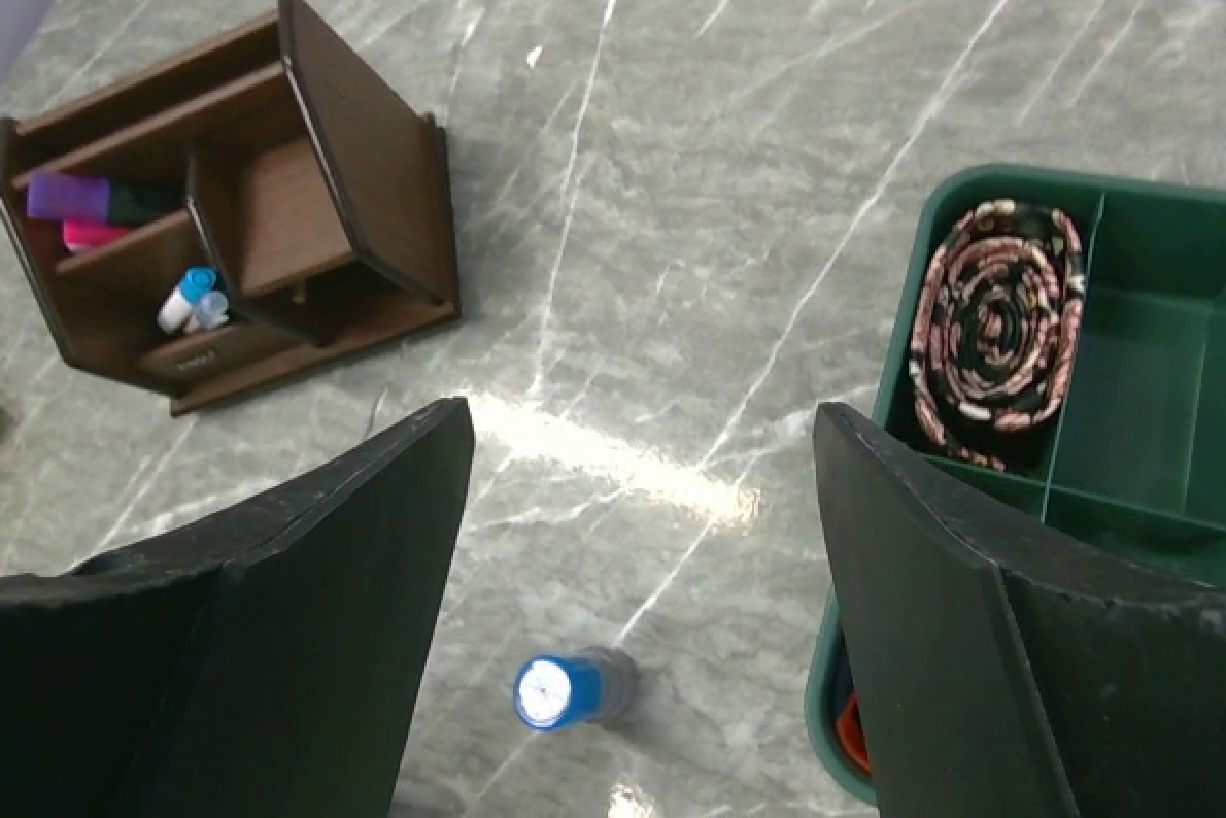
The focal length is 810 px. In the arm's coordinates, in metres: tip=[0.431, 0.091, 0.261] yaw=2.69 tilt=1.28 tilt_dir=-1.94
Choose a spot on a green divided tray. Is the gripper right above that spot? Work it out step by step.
Green divided tray: at (1115, 386)
Where the gripper would land: (817, 557)
Gap right in the picture ≈ 0.137 m
Gap up in the picture ≈ 0.069 m
Picture right, in the arm's axes = (cos(yaw), sin(yaw)) = (cos(2.69), sin(2.69)) = (-0.900, 0.436)
Picture up, in the arm's axes = (-sin(yaw), cos(yaw)) = (-0.436, -0.900)
Move = gap right × picture right + gap up × picture up = 0.137 × (-0.900, 0.436) + 0.069 × (-0.436, -0.900) = (-0.153, -0.002) m
Target = tip + move = (0.431, 0.091) + (-0.153, -0.002) = (0.278, 0.089) m
Length of the move = √((-0.153)² + (-0.002)²) = 0.153 m
Lined up (within 0.02 m)? 0.153 ≥ 0.02, so no
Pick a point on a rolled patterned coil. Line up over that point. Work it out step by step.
Rolled patterned coil: at (1002, 314)
Where the gripper would land: (817, 557)
Gap right in the picture ≈ 0.091 m
Gap up in the picture ≈ 0.094 m
Picture right, in the arm's axes = (cos(yaw), sin(yaw)) = (cos(2.69), sin(2.69)) = (-0.900, 0.436)
Picture up, in the arm's axes = (-sin(yaw), cos(yaw)) = (-0.436, -0.900)
Move = gap right × picture right + gap up × picture up = 0.091 × (-0.900, 0.436) + 0.094 × (-0.436, -0.900) = (-0.123, -0.045) m
Target = tip + move = (0.431, 0.091) + (-0.123, -0.045) = (0.308, 0.046) m
Length of the move = √((-0.123)² + (-0.045)²) = 0.131 m
Lined up already (within 0.02 m)? 0.131 ≥ 0.02, so no
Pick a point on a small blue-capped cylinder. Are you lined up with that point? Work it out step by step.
Small blue-capped cylinder: at (553, 689)
Where the gripper would land: (817, 557)
Gap right in the picture ≈ -0.097 m
Gap up in the picture ≈ -0.054 m
Picture right, in the arm's axes = (cos(yaw), sin(yaw)) = (cos(2.69), sin(2.69)) = (-0.900, 0.436)
Picture up, in the arm's axes = (-sin(yaw), cos(yaw)) = (-0.436, -0.900)
Move = gap right × picture right + gap up × picture up = -0.097 × (-0.900, 0.436) + (-0.054) × (-0.436, -0.900) = (0.111, 0.006) m
Target = tip + move = (0.431, 0.091) + (0.111, 0.006) = (0.542, 0.097) m
Length of the move = √(0.111² + 0.006²) = 0.111 m
Lined up (within 0.02 m)? 0.111 ≥ 0.02, so no
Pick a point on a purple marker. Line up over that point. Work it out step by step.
Purple marker: at (75, 196)
Where the gripper would land: (817, 557)
Gap right in the picture ≈ -0.344 m
Gap up in the picture ≈ 0.172 m
Picture right, in the arm's axes = (cos(yaw), sin(yaw)) = (cos(2.69), sin(2.69)) = (-0.900, 0.436)
Picture up, in the arm's axes = (-sin(yaw), cos(yaw)) = (-0.436, -0.900)
Move = gap right × picture right + gap up × picture up = -0.344 × (-0.900, 0.436) + 0.172 × (-0.436, -0.900) = (0.235, -0.305) m
Target = tip + move = (0.431, 0.091) + (0.235, -0.305) = (0.666, -0.214) m
Length of the move = √(0.235² + (-0.305)²) = 0.385 m
Lined up already (within 0.02 m)? 0.385 ≥ 0.02, so no
